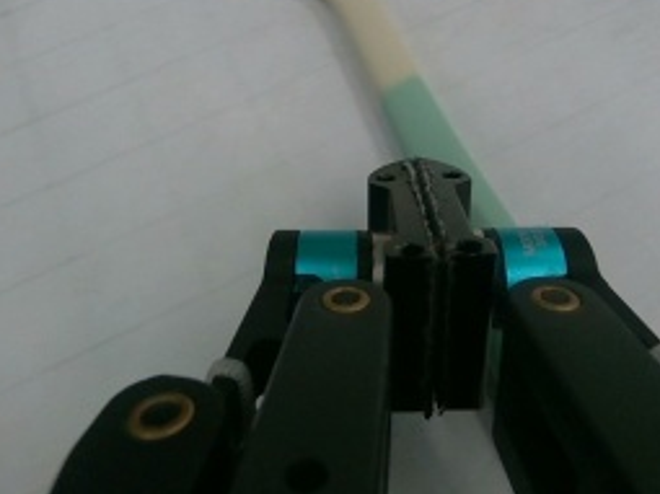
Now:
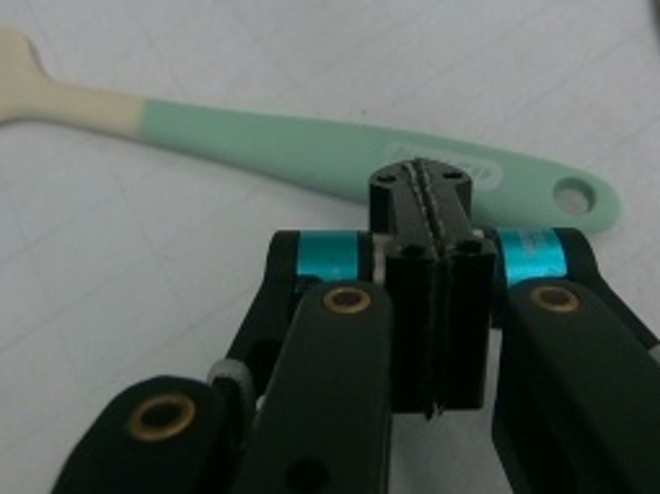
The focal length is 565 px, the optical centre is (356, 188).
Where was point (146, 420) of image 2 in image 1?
on the gripper
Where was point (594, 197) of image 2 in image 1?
out of view
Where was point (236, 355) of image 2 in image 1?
on the gripper
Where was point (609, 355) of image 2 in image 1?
on the gripper
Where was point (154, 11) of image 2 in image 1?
[256, 57]
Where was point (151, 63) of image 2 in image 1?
[251, 124]
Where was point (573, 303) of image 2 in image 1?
on the gripper
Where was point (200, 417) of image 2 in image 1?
on the gripper
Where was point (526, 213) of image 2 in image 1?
out of view
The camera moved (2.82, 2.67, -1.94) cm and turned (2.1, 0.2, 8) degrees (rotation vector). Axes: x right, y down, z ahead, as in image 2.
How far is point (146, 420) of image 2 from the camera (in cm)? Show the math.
Match in image 1: it moves with the camera, so can't triangulate
Depth: about 5.5 cm
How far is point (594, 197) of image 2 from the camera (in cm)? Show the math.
Match in image 1: out of view, so can't triangulate
Depth: about 11.1 cm
